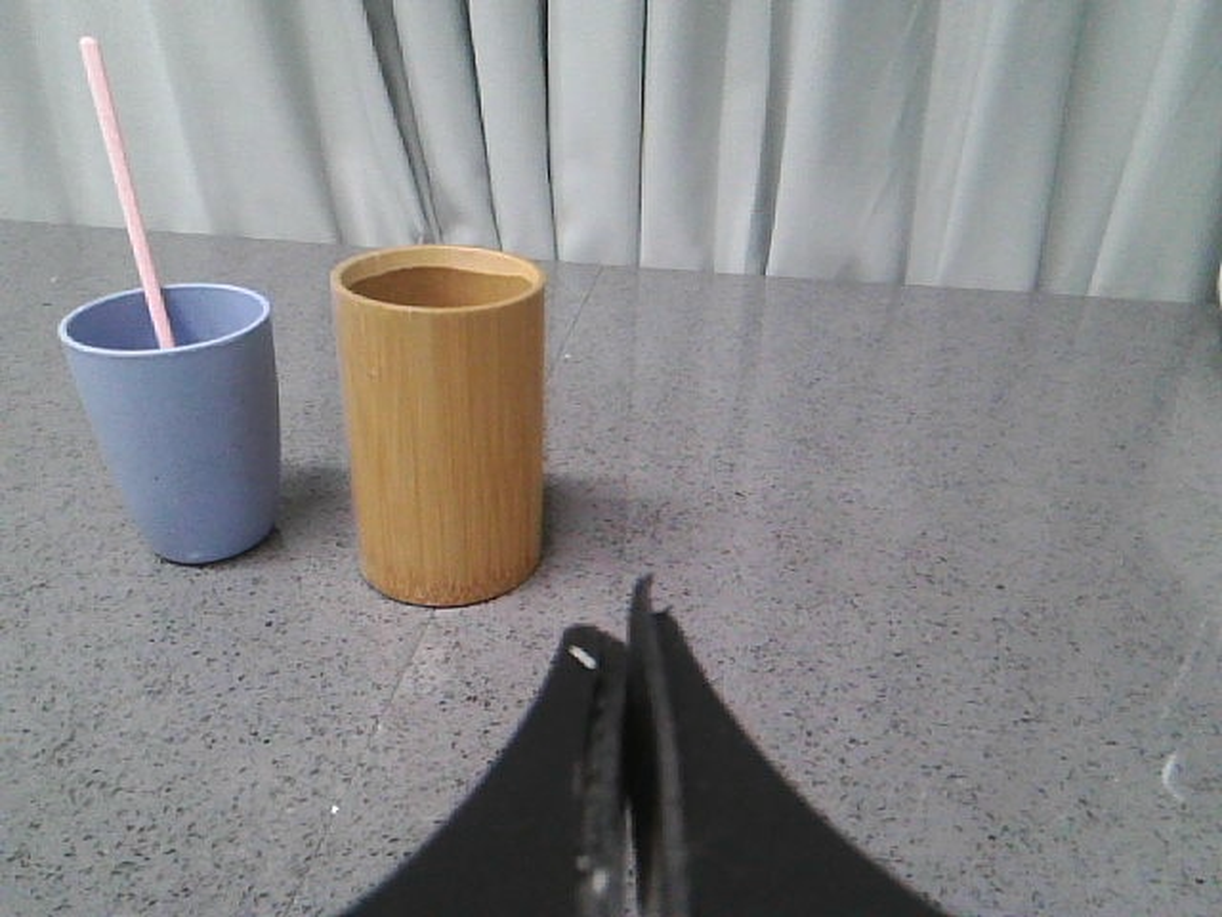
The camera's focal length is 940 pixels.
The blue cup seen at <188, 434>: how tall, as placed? 10.5cm.
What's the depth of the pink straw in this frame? 38.2cm.
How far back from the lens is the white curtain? 72.1cm.
